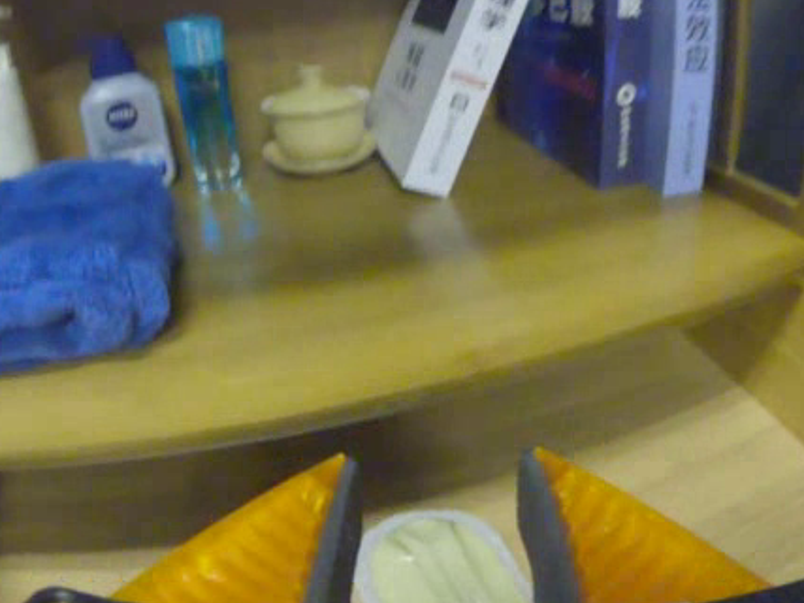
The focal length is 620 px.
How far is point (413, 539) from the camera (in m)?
0.263
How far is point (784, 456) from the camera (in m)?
0.301
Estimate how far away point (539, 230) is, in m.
0.348
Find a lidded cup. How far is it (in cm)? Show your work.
Pixel: (317, 123)
Endpoints: (264, 120), (366, 120)
Size in the image = 366 - 264 = 102 px
Actual size: about 7.3 cm
Depth = focal length * actual size / size in the image = 620 * 7.3 / 102 = 44.4 cm
